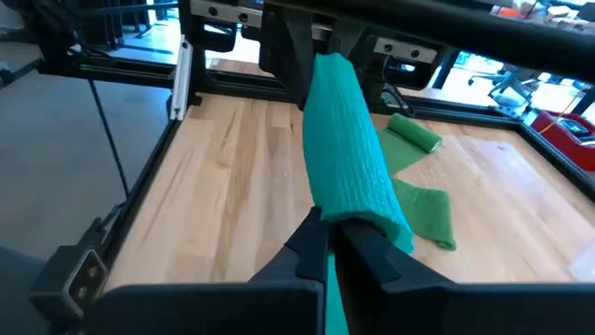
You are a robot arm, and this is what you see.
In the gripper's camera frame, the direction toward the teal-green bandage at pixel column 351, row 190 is up.
